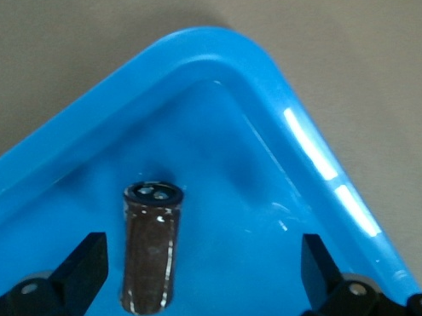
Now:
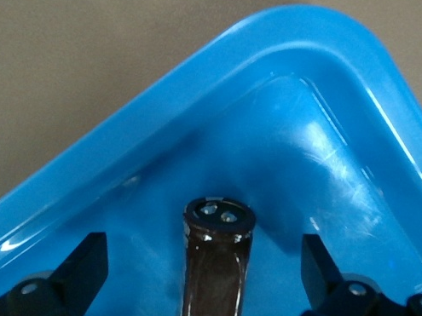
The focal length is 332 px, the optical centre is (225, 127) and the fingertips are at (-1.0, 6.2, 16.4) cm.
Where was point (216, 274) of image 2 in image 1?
[150, 241]
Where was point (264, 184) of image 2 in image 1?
[193, 168]
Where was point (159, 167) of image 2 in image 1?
[105, 154]
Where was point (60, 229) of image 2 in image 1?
[17, 213]
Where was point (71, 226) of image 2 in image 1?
[27, 208]
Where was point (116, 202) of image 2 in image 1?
[68, 185]
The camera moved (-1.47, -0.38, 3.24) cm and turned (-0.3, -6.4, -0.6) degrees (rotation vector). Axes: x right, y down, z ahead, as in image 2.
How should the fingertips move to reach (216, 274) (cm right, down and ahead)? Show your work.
Same point in image 1: (150, 241)
Lens distortion: small
Corrected for the turn = (150, 241) rotated by (0.3, 6.4, 0.6) degrees = (187, 236)
Parallax in y = 236 - 274 = -38 px
Pixels from centre = 236 - 127 = 109 px
Depth = (focal length * move down - pixels from centre * move ahead) / parallax = (332 * (-0.38) - 109 * 3.24) / (-38) = (-126.16 - 353.16) / (-38) = -479.32 / (-38) = 12.6 cm
Right of the camera = (x - centre x) * depth / focal length = (216 - 225) * 12.6 / 332 = -0.3 cm
Down from the camera = (y - centre y) * depth / focal length = (274 - 127) * 12.6 / 332 = 5.6 cm
From the fingertips = (right, down, depth) - fingertips = (-0.3, 5.6, 12.6) - (-1.0, 6.2, 16.4) = (0.7, -0.6, -3.8) cm
Between the fingers? maybe
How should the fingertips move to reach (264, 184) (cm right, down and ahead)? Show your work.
Same point in image 1: (193, 168)
Lens distortion: small
Corrected for the turn = (193, 168) rotated by (0.3, 6.4, 0.6) degrees = (230, 166)
Parallax in x = 230 - 264 = -34 px
Pixels from centre = 230 - 225 = 5 px
Depth = (focal length * move right - pixels from centre * move ahead) / parallax = (332 * (-1.47) - 5 * 3.24) / (-34) = (-488.04 - 16.2) / (-34) = -504.24 / (-34) = 14.8 cm
Right of the camera = (x - centre x) * depth / focal length = (264 - 225) * 14.8 / 332 = 1.7 cm
Down from the camera = (y - centre y) * depth / focal length = (184 - 127) * 14.8 / 332 = 2.5 cm
From the fingertips = (right, down, depth) - fingertips = (1.7, 2.5, 14.8) - (-1.0, 6.2, 16.4) = (2.7, -3.7, -1.6) cm
Between the fingers? no
